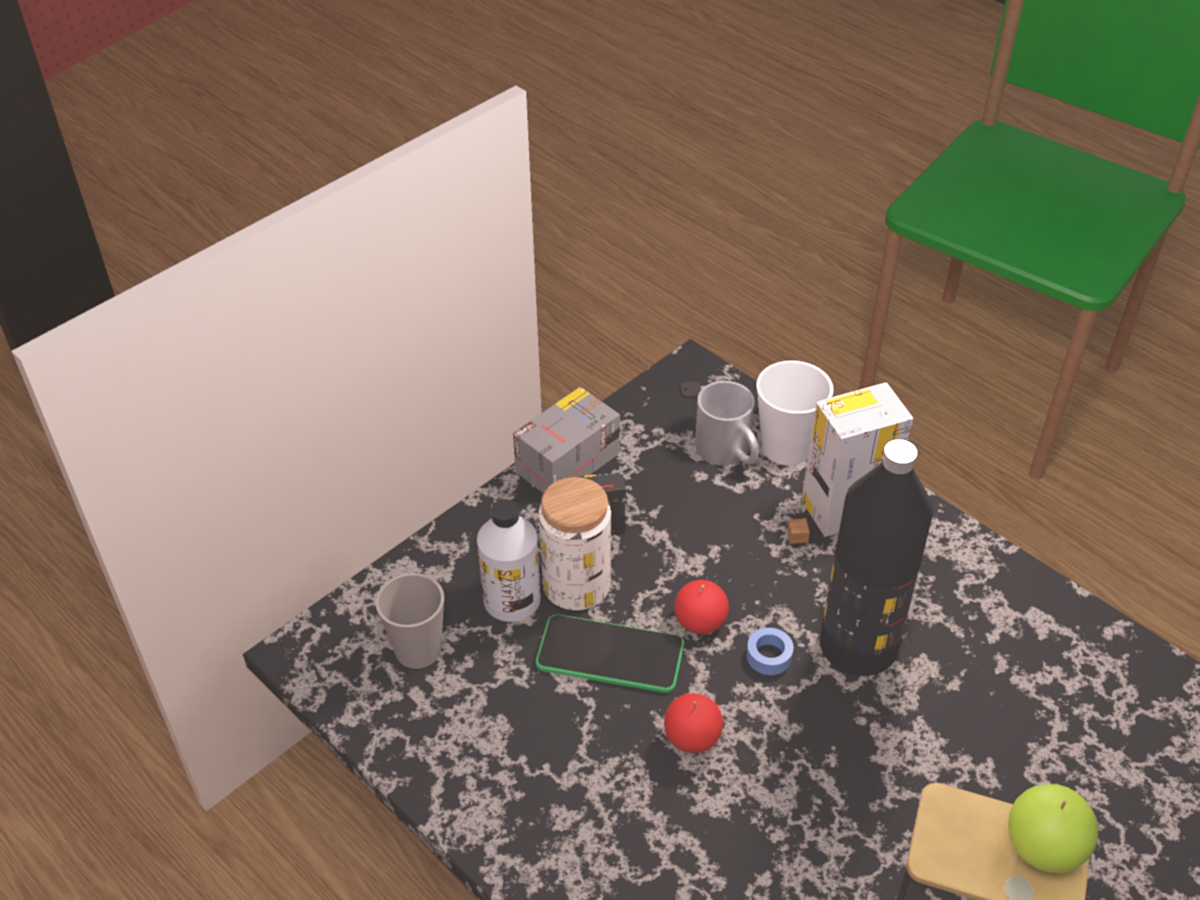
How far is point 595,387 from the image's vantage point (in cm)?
293.7

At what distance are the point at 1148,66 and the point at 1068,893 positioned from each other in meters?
1.881

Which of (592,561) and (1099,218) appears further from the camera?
(1099,218)

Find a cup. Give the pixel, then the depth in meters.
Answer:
[410,608], 1.555 meters

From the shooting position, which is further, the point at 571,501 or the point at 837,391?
the point at 837,391

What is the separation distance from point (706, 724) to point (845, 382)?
63.65 inches

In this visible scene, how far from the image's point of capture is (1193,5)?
2414mm

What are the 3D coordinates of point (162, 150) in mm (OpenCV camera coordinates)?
(-1103, -755, 3541)

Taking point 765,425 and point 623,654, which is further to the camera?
point 765,425

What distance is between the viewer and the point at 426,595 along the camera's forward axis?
60.59 inches

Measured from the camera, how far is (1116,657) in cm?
155.5

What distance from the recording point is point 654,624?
62.55 inches

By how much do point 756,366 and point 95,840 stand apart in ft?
5.169

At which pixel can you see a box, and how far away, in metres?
[567, 440], 1.691 metres

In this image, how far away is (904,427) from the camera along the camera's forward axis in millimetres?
1582

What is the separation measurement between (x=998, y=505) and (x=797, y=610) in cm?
123.2

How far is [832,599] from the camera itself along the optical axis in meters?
1.491

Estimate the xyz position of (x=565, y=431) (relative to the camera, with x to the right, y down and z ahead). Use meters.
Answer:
(-0.042, -0.022, 1.702)

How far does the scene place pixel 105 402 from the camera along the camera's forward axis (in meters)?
1.666
